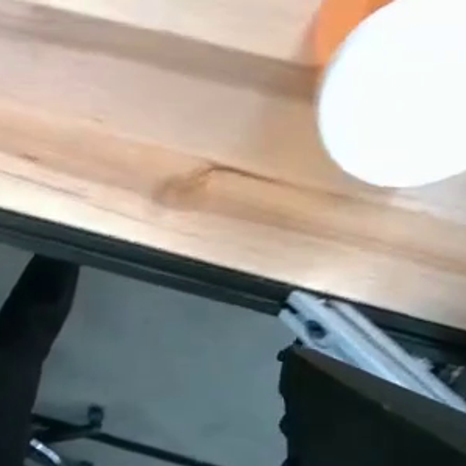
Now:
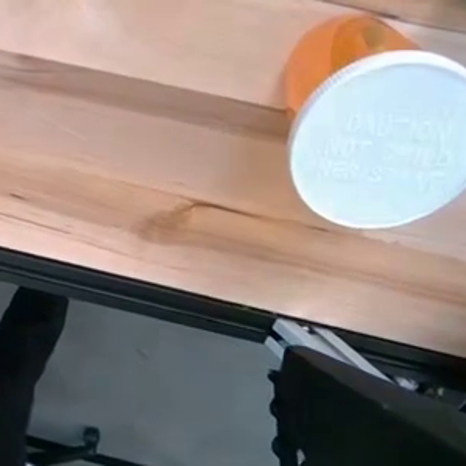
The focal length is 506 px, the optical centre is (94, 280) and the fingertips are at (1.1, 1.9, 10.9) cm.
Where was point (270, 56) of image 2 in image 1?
[294, 8]
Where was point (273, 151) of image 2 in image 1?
[297, 113]
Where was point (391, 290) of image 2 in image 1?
[414, 263]
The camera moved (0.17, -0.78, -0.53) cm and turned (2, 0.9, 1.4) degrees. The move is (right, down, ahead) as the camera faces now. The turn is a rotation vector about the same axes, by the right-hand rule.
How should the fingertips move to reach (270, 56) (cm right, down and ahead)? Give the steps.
Match in image 1: (294, 8)
Lens distortion: small
With the camera's turn undone = (294, 8) rotated by (-2, -0.9, -1.4) degrees = (275, 27)
Disparity in y = 27 - 56 = -29 px
Pixels from centre = 27 - 280 = -253 px
Depth = (focal length * move down - pixels from centre * move ahead) / disparity = (506 * (-0.78) - (-253) * (-0.53)) / (-29) = (-394.68 - 134.09) / (-29) = -528.77 / (-29) = 18.2 cm
Right of the camera = (x - centre x) * depth / focal length = (270 - 94) * 18.2 / 506 = 6.3 cm
Down from the camera = (y - centre y) * depth / focal length = (56 - 280) * 18.2 / 506 = -8.1 cm
Offset = (right, down, depth) - fingertips = (6.3, -8.1, 18.2) - (1.1, 1.9, 10.9) = (5.2, -10.0, 7.3) cm
If I closed now, would that point be between the fingertips? no
